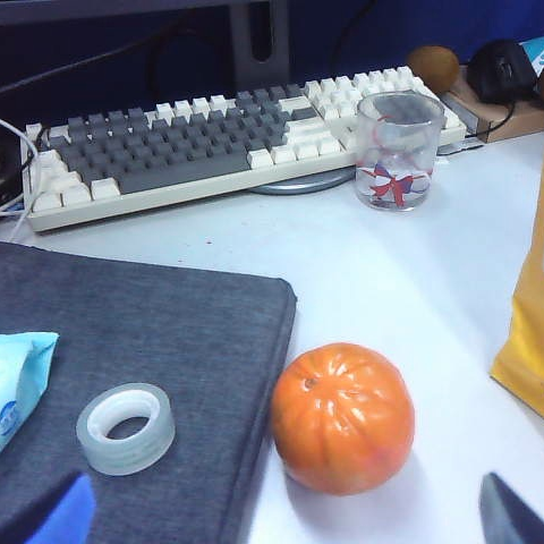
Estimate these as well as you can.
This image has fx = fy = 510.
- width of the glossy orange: 3 inches
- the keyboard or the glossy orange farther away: the keyboard
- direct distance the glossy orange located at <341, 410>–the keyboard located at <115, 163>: 14 inches
